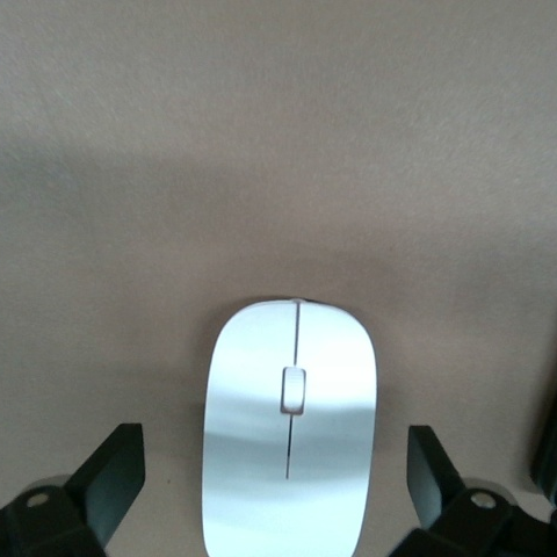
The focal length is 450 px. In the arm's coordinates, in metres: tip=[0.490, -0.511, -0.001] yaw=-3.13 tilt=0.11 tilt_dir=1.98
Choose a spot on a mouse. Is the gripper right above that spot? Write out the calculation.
Mouse: at (290, 428)
Going straight down, the gripper lands at: (275, 453)
Offset right in the picture ≈ 0.006 m
Offset up in the picture ≈ 0.021 m
Picture right, in the arm's axes = (cos(yaw), sin(yaw)) = (cos(-3.13), sin(-3.13)) = (-1.000, -0.012)
Picture up, in the arm's axes = (-sin(yaw), cos(yaw)) = (0.012, -1.000)
Move = offset right * picture right + offset up * picture up = 0.006 * (-1.000, -0.012) + 0.021 * (0.012, -1.000) = (-0.006, -0.021) m
Goal = tip + move = (0.490, -0.511) + (-0.006, -0.021) = (0.484, -0.532) m
Distance to move = sqrt((-0.006)^2 + (-0.021)^2) = 0.022 m
Lined up (within 0.02 m)? 0.022 >= 0.02, so no
